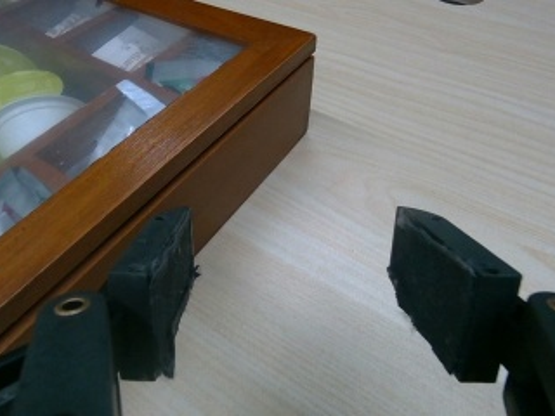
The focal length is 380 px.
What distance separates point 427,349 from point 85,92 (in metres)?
0.193

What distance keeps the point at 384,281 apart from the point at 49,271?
13.6cm

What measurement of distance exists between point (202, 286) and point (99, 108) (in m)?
0.095

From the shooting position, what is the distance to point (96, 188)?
127 mm

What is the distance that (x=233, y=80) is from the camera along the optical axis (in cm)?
16.6

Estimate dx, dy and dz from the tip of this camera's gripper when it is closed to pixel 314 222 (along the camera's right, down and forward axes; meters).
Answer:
(0.016, 0.001, 0.083)

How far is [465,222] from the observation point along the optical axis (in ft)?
0.645

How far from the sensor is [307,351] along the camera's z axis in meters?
0.156

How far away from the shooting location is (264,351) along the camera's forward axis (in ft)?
0.512

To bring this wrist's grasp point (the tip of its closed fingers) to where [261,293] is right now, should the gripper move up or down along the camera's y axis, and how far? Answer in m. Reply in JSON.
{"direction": "down", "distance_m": 0.033}

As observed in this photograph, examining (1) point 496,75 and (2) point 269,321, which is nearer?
(2) point 269,321

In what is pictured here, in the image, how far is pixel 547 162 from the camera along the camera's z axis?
22.2 centimetres

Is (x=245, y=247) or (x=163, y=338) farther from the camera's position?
(x=245, y=247)

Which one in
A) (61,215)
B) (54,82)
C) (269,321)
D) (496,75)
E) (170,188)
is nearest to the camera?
(61,215)

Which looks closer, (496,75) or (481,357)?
(481,357)

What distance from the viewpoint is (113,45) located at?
20.2cm

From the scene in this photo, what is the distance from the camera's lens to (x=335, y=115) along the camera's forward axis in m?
0.247

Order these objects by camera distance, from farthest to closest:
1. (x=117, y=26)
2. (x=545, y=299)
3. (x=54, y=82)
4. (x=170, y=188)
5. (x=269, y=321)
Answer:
(x=117, y=26), (x=54, y=82), (x=269, y=321), (x=170, y=188), (x=545, y=299)

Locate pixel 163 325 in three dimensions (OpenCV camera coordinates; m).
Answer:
(-0.022, 0.023, 0.073)

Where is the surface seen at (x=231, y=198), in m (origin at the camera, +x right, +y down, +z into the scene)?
(-0.023, -0.005, 0.188)

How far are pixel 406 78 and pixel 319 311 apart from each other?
18.7cm

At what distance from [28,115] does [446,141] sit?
0.747ft

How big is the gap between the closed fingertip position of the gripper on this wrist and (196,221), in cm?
6.8

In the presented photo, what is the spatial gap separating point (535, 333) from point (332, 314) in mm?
108

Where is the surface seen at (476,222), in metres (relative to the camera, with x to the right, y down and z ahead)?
(0.101, 0.007, 0.197)

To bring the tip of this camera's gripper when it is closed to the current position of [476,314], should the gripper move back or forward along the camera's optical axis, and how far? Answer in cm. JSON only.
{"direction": "back", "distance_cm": 4.2}

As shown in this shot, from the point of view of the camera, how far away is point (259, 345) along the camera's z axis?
15.7 cm
